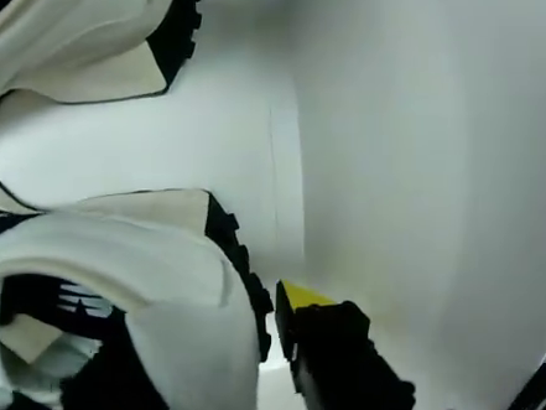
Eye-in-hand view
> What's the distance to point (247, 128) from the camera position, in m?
0.134m
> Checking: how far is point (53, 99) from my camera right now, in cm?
10.2cm
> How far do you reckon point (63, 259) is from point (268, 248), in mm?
110mm
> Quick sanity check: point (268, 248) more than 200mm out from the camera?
No
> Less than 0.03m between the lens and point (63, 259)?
No
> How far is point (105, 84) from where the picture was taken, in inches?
4.0in
